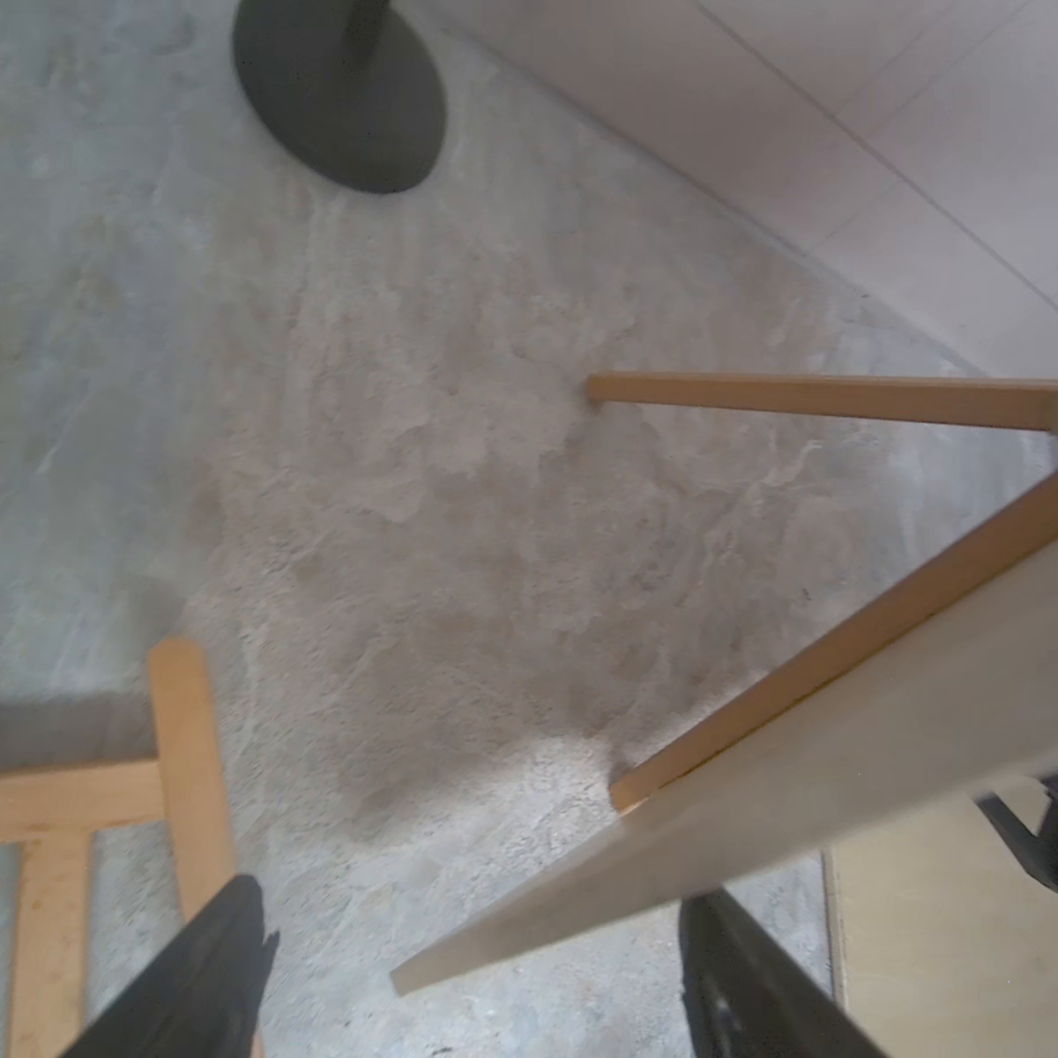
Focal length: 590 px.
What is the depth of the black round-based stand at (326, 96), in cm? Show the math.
Actual size ≈ 10.6 cm
Edge pixels: (248, 96), (443, 96)
Apparent size = 443 − 248 = 195 px
Depth = focal length × actual size ÷ apparent size = 590 × 10.6 ÷ 195 = 32.1 cm
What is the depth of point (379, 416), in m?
0.291
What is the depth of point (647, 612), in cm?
34.7
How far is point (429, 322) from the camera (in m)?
0.316
